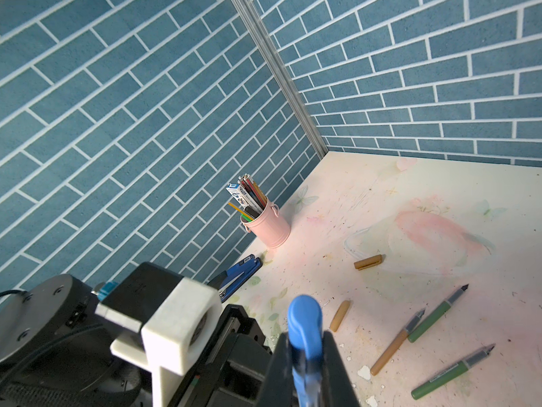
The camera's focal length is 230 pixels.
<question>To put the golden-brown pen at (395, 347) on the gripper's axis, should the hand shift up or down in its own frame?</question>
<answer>down</answer>
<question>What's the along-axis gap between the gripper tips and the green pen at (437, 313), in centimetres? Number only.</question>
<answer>18.8</answer>
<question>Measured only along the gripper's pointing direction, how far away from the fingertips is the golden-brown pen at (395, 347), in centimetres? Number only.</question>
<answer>16.6</answer>
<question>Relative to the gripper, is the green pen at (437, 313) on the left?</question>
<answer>no</answer>
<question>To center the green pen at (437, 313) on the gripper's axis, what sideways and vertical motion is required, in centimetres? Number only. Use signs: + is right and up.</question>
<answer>(20.8, -20.1)</answer>
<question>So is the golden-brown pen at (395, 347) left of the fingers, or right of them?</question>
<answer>right</answer>
